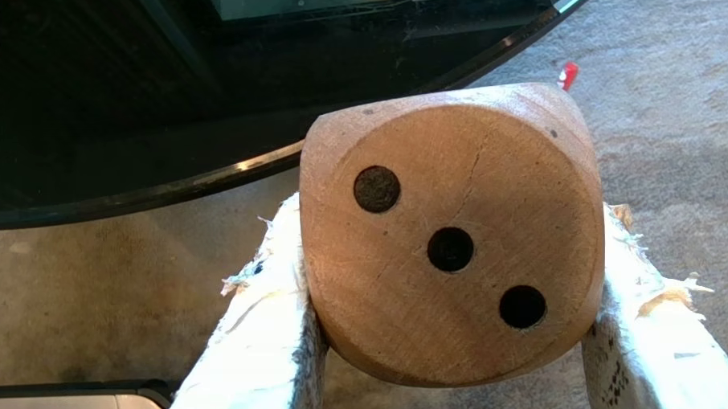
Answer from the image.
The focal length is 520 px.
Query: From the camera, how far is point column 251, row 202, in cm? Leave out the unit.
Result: 71.5
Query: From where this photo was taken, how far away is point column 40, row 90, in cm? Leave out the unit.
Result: 27.4
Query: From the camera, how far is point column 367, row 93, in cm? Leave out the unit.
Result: 25.5
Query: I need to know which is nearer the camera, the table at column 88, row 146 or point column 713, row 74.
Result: table at column 88, row 146
